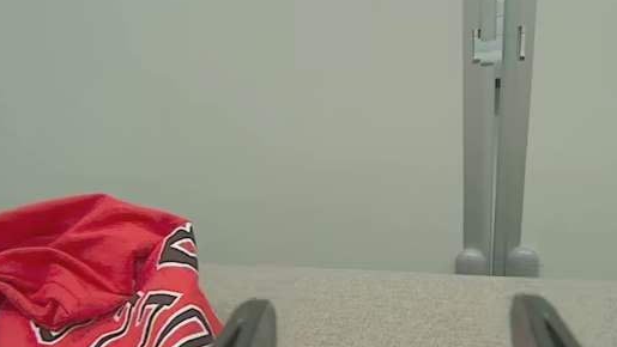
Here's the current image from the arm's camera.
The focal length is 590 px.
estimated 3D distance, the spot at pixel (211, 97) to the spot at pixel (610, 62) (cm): 46.5
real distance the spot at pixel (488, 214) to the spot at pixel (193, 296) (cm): 49.8
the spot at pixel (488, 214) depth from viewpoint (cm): 71.5
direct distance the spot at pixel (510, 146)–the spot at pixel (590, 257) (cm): 17.5
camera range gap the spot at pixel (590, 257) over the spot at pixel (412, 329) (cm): 34.3
